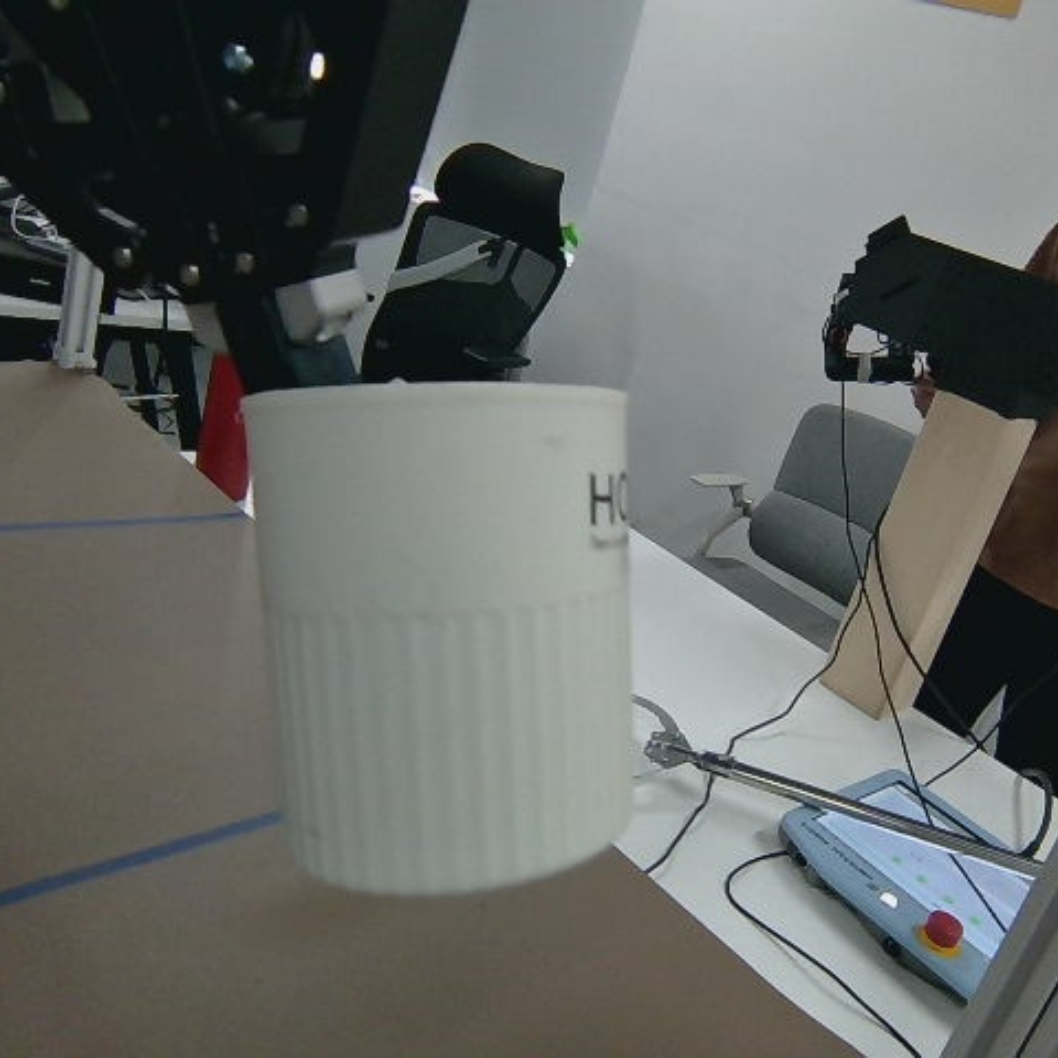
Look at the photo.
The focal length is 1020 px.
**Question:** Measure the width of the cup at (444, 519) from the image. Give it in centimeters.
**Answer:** about 8.0 cm

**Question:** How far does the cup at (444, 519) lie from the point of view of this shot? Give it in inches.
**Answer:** about 8.2 in

